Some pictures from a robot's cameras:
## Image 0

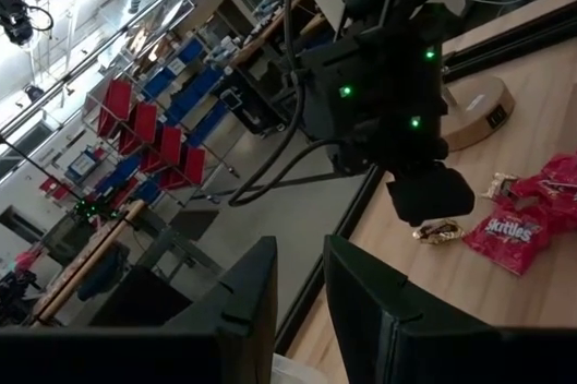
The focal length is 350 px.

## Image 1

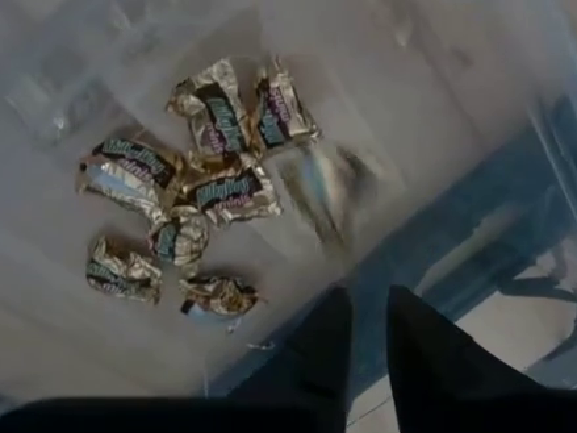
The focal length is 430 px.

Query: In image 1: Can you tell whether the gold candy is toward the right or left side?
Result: left
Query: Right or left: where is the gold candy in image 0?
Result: right
